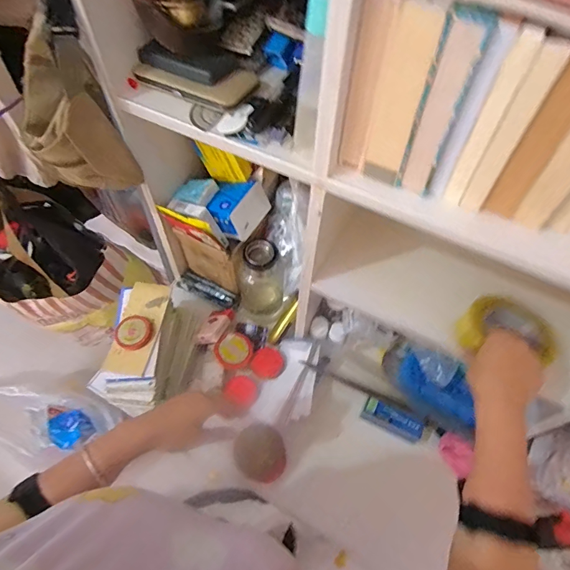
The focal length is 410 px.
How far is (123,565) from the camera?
0.249 m

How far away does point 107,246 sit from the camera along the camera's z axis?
2.595 feet

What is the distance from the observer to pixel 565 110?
0.333 metres

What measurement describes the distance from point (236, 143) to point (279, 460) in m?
0.518

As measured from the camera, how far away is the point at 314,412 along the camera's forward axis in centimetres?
79.1

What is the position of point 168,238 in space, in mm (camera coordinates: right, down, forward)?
(-230, -93, 816)

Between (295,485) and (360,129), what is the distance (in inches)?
24.24

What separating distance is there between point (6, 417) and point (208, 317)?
0.796 m

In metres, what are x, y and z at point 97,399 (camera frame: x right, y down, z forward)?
(-0.552, 0.338, 1.213)

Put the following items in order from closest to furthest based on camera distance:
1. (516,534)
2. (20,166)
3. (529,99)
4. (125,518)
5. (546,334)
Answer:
(125,518) → (529,99) → (516,534) → (546,334) → (20,166)

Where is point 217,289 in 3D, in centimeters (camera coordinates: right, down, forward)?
(-14.2, 0.9, 86.9)

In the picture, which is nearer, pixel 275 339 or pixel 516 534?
pixel 516 534

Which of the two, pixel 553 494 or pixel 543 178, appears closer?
pixel 543 178

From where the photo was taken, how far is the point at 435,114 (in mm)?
378

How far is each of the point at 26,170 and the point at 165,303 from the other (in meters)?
0.410

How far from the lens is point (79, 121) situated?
51.1 cm

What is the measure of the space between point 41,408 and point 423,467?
41.62 inches

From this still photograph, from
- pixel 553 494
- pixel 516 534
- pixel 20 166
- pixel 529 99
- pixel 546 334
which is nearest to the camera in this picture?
pixel 529 99

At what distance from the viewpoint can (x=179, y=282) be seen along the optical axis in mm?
885

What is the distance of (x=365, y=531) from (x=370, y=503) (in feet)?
0.152

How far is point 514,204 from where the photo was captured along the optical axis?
417mm

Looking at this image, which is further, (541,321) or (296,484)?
(296,484)

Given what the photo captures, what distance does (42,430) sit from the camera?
1.236m
